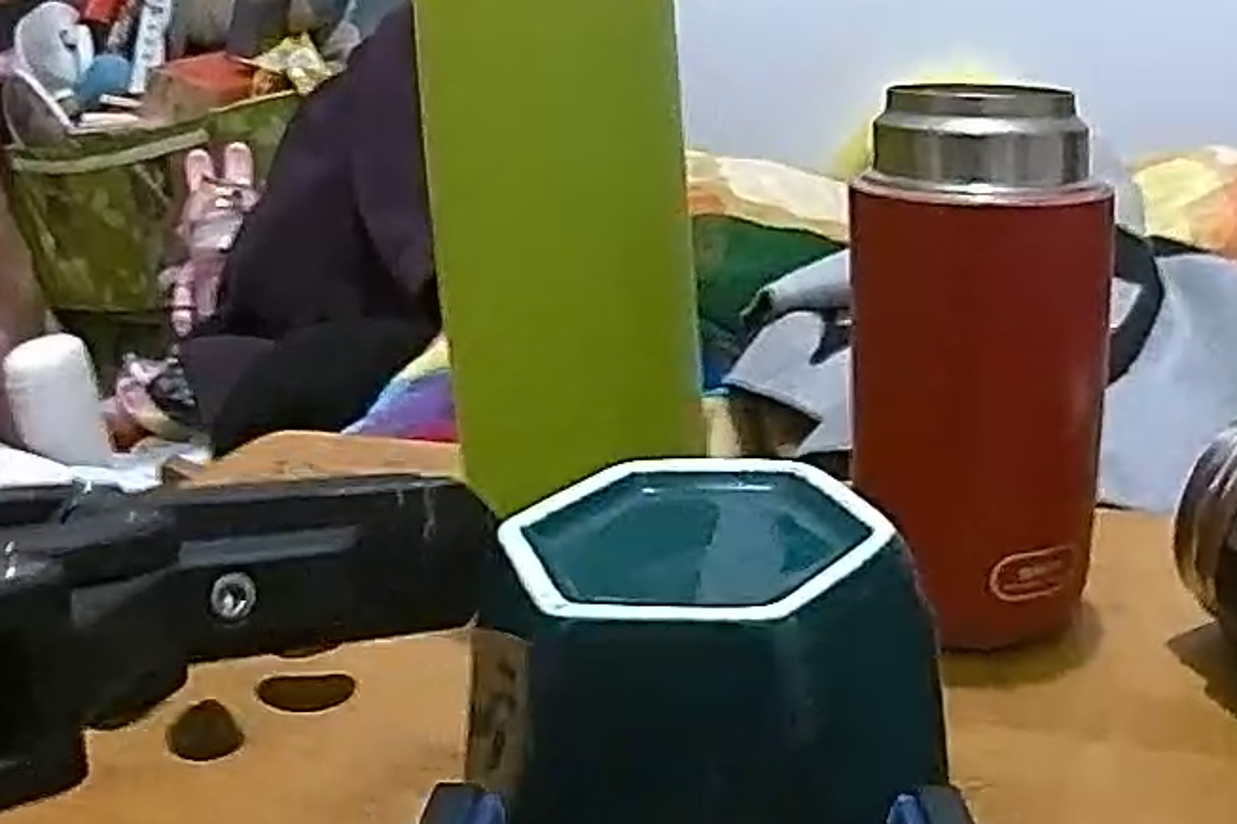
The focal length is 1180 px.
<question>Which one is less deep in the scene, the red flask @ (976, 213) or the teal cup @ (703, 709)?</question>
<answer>teal cup</answer>
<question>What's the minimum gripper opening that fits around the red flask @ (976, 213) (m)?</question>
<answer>0.057</answer>
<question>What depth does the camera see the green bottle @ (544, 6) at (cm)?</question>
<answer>23.3</answer>
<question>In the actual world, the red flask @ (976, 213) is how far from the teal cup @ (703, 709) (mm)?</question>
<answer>151</answer>
